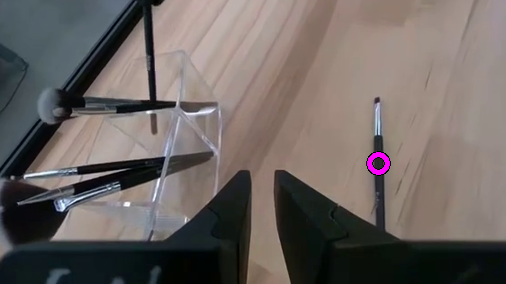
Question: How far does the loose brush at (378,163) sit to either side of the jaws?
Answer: Right: 3.7in

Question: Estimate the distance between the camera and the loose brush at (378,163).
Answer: Around 8.5in

